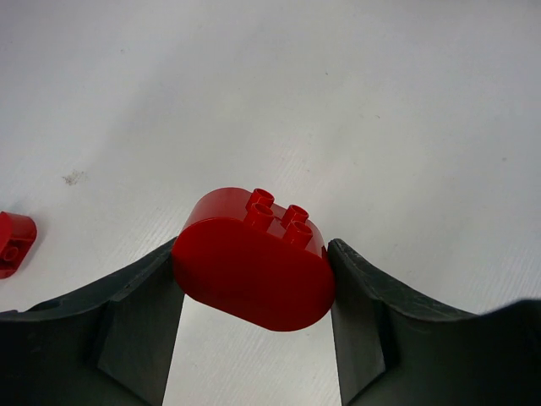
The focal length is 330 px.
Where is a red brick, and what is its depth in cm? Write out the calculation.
Location: (254, 263)
Opposite edges: (184, 227), (334, 287)
Apparent size = √((334 − 184)² + (287 − 227)²) = 162 px
Real size ≈ 5.9 cm
Distance = focal length × real size ÷ apparent size = 330 × 5.9 ÷ 162 = 12.0 cm
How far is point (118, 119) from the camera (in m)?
0.325
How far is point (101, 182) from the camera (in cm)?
31.4
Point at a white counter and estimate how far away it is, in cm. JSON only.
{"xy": [380, 101], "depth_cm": 33.0}
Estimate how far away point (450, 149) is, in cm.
32.2
